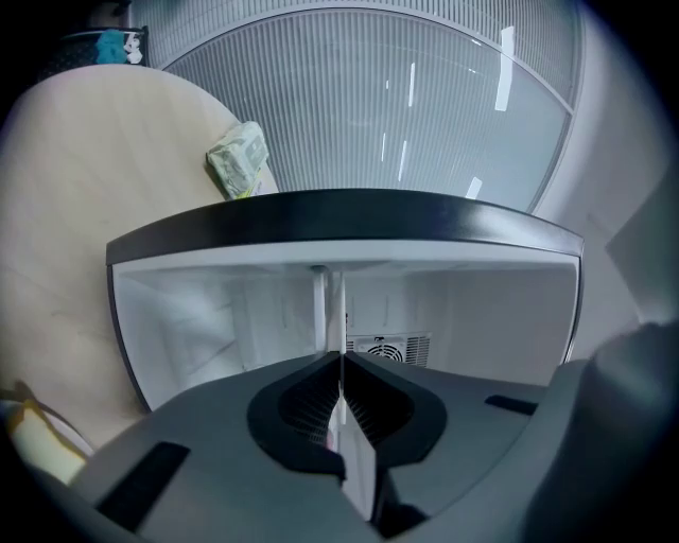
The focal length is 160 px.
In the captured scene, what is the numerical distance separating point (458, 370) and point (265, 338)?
35.1cm

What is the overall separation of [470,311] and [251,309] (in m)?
0.365

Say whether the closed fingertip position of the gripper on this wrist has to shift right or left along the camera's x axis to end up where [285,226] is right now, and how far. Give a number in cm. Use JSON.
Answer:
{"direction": "left", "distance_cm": 2.8}

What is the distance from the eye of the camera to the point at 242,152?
8.98 inches

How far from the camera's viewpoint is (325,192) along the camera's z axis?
0.189 ft

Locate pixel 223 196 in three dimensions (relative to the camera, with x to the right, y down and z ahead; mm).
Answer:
(-237, -157, 269)

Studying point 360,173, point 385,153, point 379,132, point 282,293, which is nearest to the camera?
point 282,293

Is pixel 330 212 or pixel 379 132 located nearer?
pixel 330 212

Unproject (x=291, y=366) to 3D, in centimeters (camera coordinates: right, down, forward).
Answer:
(-2.8, 5.4, 8.3)

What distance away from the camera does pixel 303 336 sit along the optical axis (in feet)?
0.871

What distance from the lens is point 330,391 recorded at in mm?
93

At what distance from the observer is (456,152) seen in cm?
56.6

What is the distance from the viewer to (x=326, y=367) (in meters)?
0.089

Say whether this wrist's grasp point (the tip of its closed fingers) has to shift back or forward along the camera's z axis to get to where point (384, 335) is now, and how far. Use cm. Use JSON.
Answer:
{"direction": "forward", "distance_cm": 16.1}

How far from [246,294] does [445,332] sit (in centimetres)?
37.1

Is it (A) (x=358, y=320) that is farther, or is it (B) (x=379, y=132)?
(B) (x=379, y=132)

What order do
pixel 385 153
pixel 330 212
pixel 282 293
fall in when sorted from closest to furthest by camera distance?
pixel 330 212 → pixel 282 293 → pixel 385 153

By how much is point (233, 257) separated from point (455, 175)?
40.56 inches

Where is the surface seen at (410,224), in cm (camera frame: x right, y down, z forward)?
(2.8, -1.9, 5.8)

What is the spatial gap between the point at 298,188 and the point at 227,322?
76.5cm

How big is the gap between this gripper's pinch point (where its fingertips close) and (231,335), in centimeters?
20.9

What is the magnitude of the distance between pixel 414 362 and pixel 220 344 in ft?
1.100

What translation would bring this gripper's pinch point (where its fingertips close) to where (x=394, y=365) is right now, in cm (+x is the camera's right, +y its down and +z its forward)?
(2.4, 0.1, -2.6)

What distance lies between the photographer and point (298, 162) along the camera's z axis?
26.03 inches

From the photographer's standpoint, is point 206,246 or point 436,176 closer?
point 206,246

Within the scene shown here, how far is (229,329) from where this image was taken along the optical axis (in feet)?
0.694

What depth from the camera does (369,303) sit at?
0.884ft
